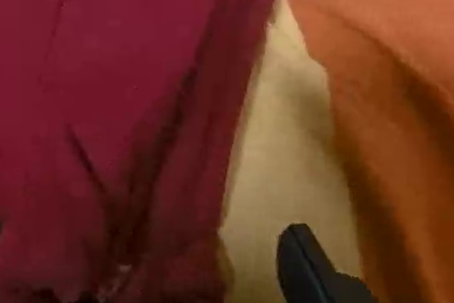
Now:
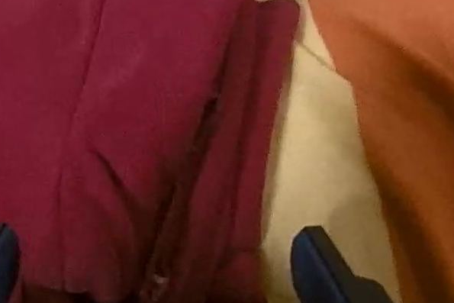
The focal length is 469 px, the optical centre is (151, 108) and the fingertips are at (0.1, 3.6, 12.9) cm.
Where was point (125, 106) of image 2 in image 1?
[99, 75]
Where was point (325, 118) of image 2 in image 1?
[297, 105]
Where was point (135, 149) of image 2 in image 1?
[108, 123]
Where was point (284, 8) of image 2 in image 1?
out of view
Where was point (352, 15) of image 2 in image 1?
[333, 5]
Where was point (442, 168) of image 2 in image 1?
[418, 169]
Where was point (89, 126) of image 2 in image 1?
[57, 93]
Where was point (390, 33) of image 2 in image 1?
[371, 28]
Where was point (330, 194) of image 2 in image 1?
[299, 184]
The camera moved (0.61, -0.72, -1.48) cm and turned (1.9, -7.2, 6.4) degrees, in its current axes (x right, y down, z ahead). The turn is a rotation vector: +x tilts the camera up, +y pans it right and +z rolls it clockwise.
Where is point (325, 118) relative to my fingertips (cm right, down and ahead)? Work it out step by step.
In image 1: (297, 105)
Lens distortion: too large to triangulate
Estimated depth ≈ 17.3 cm
Right of the camera ≈ 6.8 cm
Down from the camera ≈ 0.4 cm
From the fingertips = (right, down, depth) − fingertips = (6.8, 0.4, 17.3) − (0.1, 3.6, 12.9) = (6.7, -3.2, 4.4) cm
Between the fingers? no
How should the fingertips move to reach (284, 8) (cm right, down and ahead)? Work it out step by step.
In image 1: out of view, so can't triangulate
Estimated depth ≈ 21.2 cm
Right of the camera ≈ 6.3 cm
Down from the camera ≈ -4.8 cm
From the fingertips = (right, down, depth) − fingertips = (6.3, -4.8, 21.2) − (0.1, 3.6, 12.9) = (6.2, -8.4, 8.3) cm
Between the fingers? no
